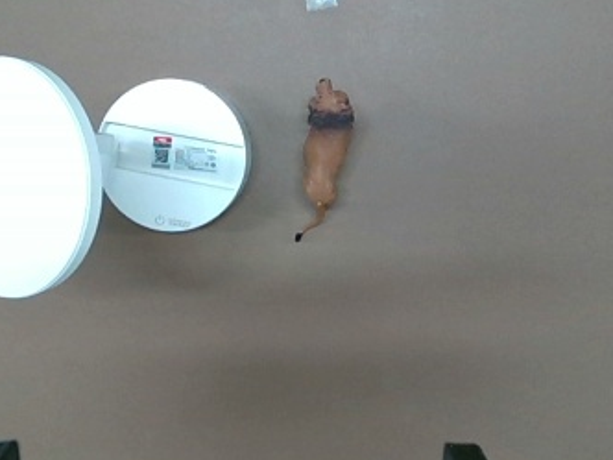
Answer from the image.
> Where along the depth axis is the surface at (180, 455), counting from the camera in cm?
61.2 centimeters.
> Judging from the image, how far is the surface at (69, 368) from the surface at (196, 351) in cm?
11.1 centimeters.
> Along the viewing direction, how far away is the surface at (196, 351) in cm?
59.7 centimeters.
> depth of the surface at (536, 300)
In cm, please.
57.9 centimeters.
